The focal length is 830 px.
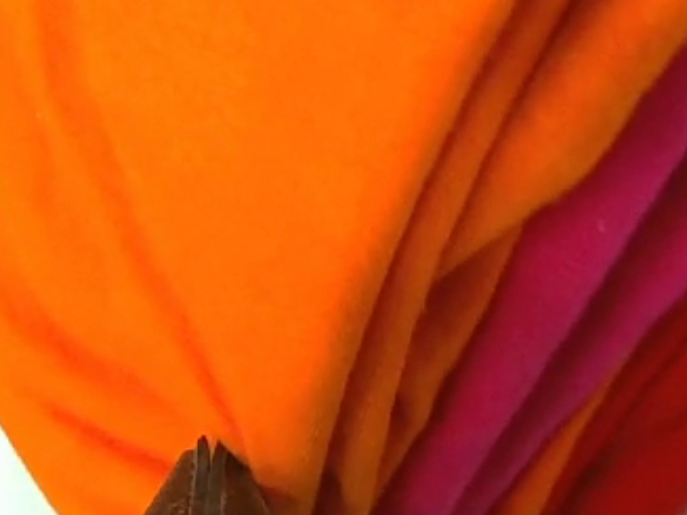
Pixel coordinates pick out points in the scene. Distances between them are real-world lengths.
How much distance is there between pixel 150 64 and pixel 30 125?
0.049 meters

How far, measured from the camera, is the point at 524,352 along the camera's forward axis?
4.24 inches

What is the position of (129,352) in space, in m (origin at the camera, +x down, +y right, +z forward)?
(0.017, -0.038, 0.142)

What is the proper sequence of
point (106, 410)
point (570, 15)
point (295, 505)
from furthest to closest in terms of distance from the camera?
point (106, 410) → point (295, 505) → point (570, 15)

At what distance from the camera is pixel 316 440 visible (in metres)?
0.109

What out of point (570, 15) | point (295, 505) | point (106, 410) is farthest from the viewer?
point (106, 410)

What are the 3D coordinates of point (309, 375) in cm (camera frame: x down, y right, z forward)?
(1.5, -0.4, 10.6)

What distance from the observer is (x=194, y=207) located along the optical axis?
4.57 inches

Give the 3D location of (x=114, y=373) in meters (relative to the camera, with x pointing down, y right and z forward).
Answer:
(0.021, -0.042, 0.148)

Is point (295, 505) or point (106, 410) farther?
point (106, 410)

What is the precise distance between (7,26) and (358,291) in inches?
3.78

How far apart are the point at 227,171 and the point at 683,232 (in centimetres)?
5.7

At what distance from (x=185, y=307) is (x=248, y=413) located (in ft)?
0.064

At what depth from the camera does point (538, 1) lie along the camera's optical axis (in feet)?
0.298

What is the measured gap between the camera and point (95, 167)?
0.461ft

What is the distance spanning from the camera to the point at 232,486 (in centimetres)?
11.8

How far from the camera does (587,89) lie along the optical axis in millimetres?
92

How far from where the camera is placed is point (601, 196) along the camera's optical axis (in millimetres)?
100

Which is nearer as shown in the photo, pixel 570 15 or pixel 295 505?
pixel 570 15

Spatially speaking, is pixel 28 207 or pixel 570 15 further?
pixel 28 207

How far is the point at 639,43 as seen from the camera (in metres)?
0.090

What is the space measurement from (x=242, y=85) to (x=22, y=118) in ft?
0.225
